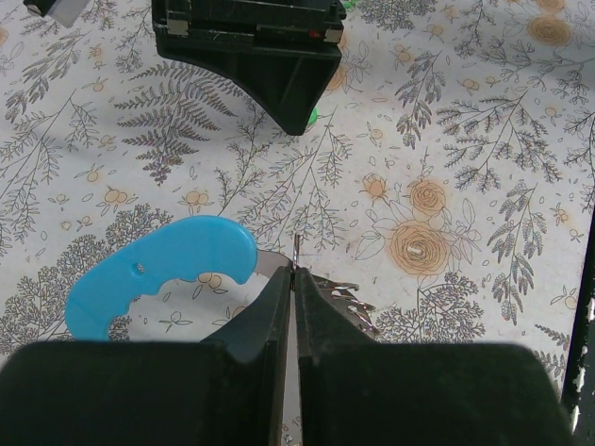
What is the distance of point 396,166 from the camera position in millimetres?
277

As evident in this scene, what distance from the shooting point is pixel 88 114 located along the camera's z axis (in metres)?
0.296

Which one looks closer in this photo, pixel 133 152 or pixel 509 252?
pixel 509 252

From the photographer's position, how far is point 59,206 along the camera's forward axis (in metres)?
0.263

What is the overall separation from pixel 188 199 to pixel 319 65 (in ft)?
0.422

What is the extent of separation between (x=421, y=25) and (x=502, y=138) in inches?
5.27

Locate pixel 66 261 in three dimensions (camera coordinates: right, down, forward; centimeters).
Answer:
(-15.7, 2.6, 24.7)

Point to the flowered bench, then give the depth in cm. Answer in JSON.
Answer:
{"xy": [468, 139], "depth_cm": 28.7}

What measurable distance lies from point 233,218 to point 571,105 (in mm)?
292

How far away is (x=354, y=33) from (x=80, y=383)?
0.361 meters

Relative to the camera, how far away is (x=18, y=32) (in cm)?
33.3

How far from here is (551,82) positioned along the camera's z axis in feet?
1.017

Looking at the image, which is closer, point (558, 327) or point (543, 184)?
point (558, 327)

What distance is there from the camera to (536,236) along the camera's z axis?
0.254 meters

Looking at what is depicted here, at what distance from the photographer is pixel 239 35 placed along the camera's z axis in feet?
0.603

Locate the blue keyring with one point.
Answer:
[157, 271]

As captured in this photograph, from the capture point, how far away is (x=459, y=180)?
27.2 centimetres

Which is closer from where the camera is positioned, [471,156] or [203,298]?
[203,298]

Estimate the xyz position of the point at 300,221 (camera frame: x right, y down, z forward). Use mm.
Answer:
(2, -1, 259)
